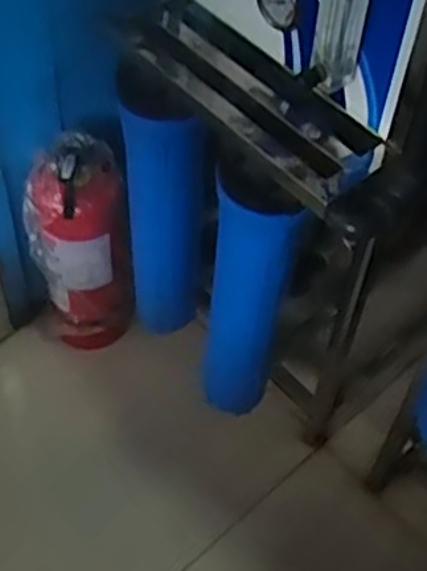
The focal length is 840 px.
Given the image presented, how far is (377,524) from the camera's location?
1.440m

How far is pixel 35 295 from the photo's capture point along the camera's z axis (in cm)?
150.5

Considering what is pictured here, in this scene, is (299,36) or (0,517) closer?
(299,36)

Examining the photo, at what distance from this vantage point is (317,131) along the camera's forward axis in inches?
36.56

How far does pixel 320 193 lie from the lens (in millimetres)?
875

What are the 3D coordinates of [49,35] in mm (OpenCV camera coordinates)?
(-232, -354, 1169)

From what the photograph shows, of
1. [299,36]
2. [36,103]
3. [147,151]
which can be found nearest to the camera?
[299,36]

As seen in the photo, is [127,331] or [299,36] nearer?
[299,36]

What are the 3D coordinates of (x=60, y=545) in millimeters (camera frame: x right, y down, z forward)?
(-255, 430, 1438)

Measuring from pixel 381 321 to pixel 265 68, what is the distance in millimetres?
1019

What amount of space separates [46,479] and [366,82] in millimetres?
910

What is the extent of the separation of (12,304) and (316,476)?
612mm

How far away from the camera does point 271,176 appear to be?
35.98 inches

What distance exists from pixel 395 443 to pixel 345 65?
0.749 metres

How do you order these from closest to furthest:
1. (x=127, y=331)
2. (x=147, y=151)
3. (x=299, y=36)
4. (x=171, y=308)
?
(x=299, y=36), (x=147, y=151), (x=171, y=308), (x=127, y=331)

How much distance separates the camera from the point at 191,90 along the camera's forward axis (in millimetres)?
975

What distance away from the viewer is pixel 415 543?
1415 mm

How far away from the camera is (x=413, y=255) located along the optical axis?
1.726m

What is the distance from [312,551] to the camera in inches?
55.82

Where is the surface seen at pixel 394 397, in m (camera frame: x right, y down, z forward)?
(0.335, 0.206, 1.559)

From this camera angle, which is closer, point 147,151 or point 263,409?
point 147,151

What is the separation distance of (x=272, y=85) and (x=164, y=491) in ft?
2.515
